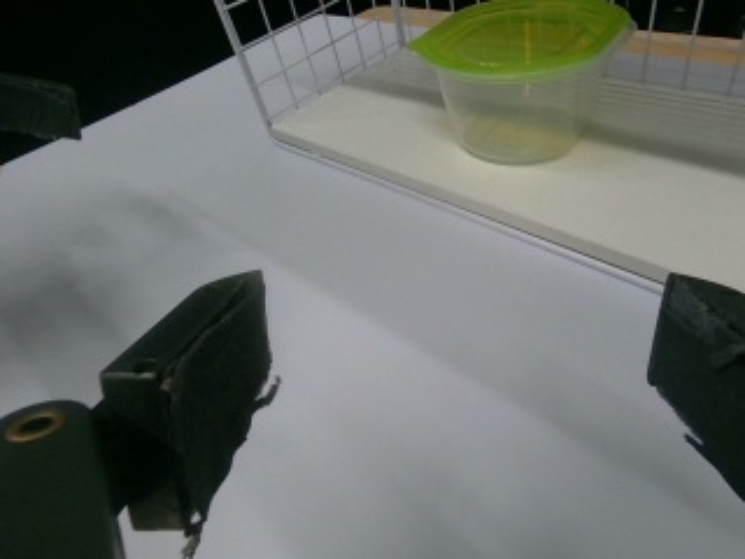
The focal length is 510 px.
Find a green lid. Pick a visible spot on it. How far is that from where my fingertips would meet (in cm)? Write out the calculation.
Where the fingertips would meet: pixel (448, 308), depth ≈ 11.2 cm
Green lid: pixel (504, 40), depth ≈ 26.9 cm
Ahead = object depth − fingertip depth = 26.9 − 11.2 = 15.7 cm
Right of the fingertips ≈ 4.2 cm
Down from the fingertips ≈ -13.4 cm
Distance = √(ahead² + right² + down²) = √(15.7² + 4.2² + (-13.4)²) = 21.1 cm
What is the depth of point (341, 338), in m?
0.235
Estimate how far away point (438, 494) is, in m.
0.176
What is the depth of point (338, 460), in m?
0.192
